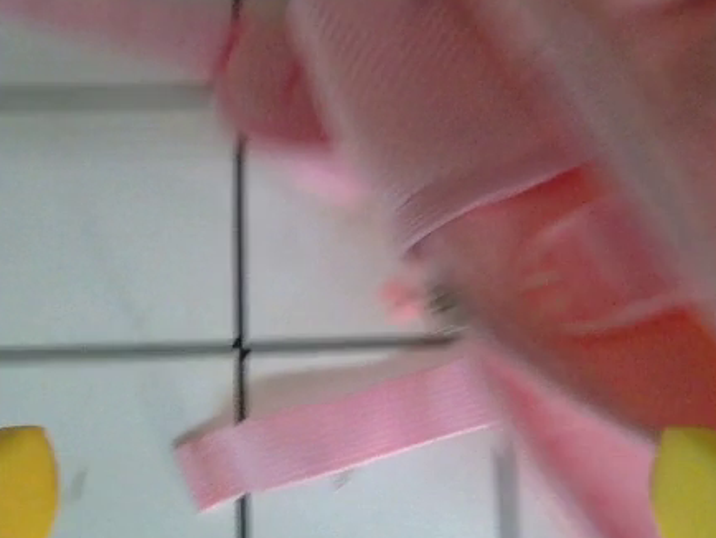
<question>I want to know how far the spot at pixel (428,263) is from the camera. Give it in inches.</question>
<answer>7.4</answer>
<question>I want to know how far the loose pink strap at (345,428) is from the camera. Give it in inches.</question>
<answer>9.9</answer>
<question>I want to know how far the spot at pixel (127,268) is from the camera. Give it in inches.</question>
<answer>9.8</answer>
<question>I want to know how far the spot at pixel (446,454) is from the camera. Give it in inches.</question>
<answer>10.0</answer>
<question>I want to know how far the spot at pixel (47,7) is from the camera. Give it in inches.</question>
<answer>9.9</answer>
<question>I want to know how far the spot at pixel (471,311) is from the camera. Give it in inches.</question>
<answer>7.3</answer>
<question>Please determine how far apart the loose pink strap at (345,428) and the spot at pixel (471,311) are. Give it in inches.</question>
<answer>3.5</answer>
<question>Could you tell me how far apart the spot at pixel (47,7) and the spot at pixel (543,299) really are? Give it in inches.</question>
<answer>8.7</answer>
